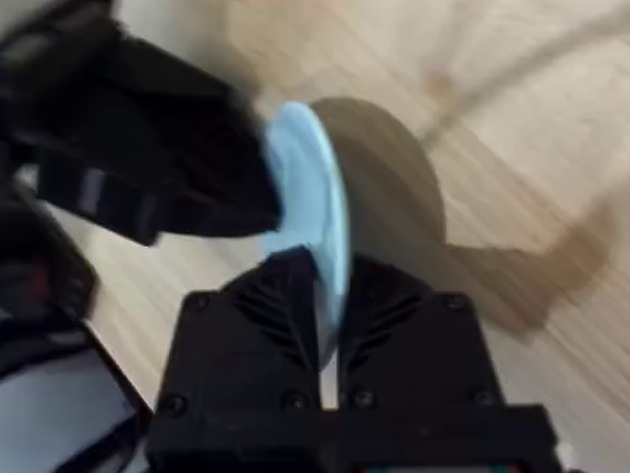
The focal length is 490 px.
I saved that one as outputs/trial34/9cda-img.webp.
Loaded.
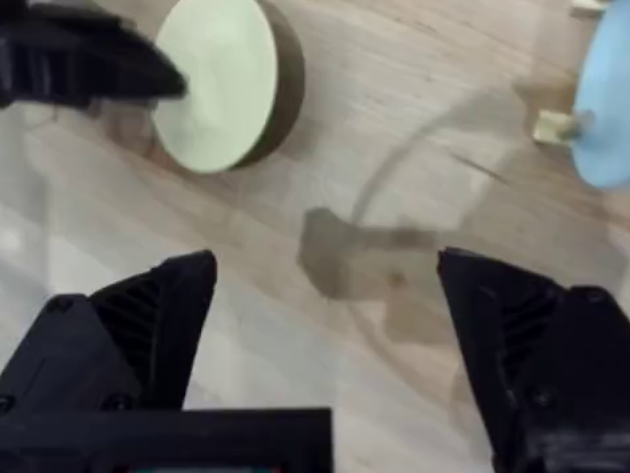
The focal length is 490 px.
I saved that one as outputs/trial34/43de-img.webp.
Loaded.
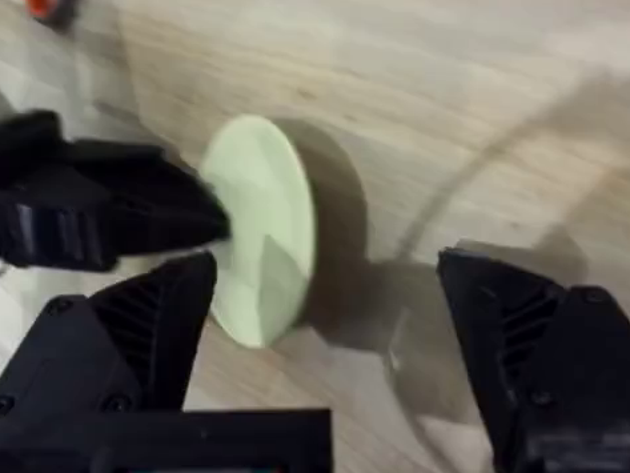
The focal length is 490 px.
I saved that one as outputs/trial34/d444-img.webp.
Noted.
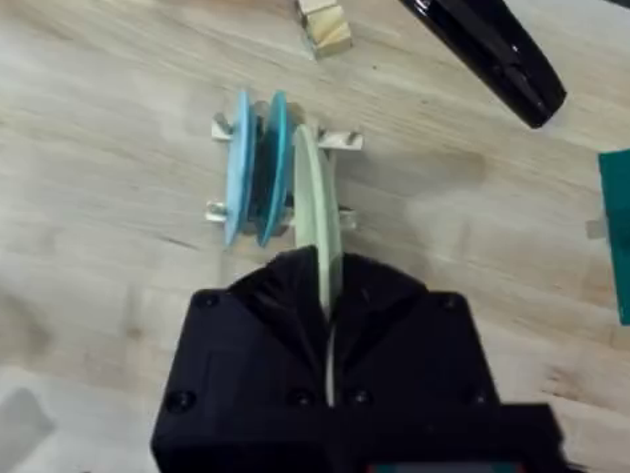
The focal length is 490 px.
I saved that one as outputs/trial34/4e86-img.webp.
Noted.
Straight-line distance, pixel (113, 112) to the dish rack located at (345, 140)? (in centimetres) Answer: 20cm
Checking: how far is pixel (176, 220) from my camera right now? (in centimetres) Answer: 42cm
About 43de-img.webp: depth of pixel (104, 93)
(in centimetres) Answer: 29cm
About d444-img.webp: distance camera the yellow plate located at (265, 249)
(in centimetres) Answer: 25cm
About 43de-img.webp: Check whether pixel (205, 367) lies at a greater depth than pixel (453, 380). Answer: yes
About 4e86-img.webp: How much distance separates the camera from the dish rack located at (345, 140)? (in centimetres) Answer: 41cm
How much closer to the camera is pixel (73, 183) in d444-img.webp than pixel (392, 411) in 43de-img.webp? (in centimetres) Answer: 9cm
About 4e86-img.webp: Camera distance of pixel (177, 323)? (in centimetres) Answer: 42cm
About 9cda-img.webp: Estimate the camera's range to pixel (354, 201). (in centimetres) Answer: 23cm
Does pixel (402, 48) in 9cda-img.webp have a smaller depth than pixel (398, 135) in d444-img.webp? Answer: yes
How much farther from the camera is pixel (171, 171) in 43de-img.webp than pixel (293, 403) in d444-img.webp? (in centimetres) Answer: 8cm
